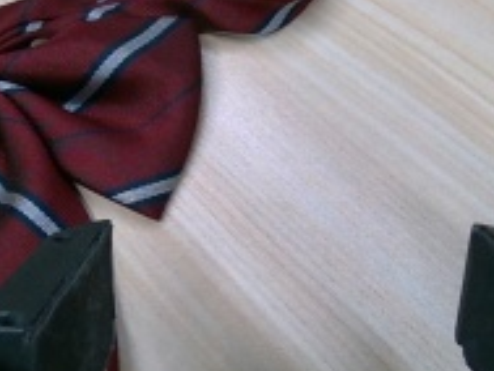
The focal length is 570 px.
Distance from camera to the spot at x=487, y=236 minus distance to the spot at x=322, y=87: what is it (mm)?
-72 millimetres

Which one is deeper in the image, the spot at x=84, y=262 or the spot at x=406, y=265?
The spot at x=406, y=265

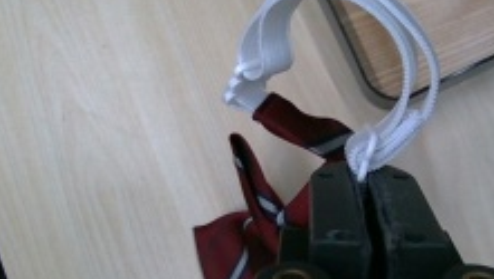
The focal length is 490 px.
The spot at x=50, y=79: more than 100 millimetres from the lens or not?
Yes

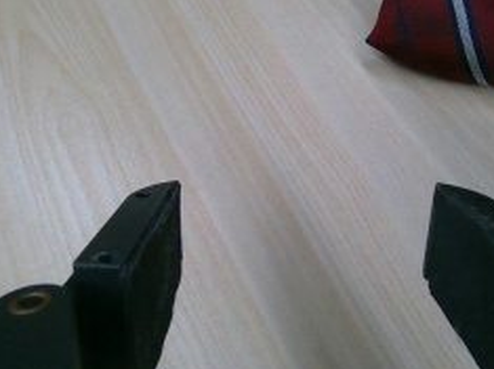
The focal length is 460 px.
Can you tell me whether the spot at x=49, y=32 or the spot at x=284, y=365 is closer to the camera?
The spot at x=284, y=365

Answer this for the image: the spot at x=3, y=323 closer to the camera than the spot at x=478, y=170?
Yes

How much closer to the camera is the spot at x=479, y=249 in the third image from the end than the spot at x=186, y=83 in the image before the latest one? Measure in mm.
201 millimetres

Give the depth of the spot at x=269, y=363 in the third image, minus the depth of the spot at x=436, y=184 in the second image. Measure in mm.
-104 millimetres

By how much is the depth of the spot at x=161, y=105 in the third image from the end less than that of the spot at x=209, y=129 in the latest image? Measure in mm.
36 millimetres

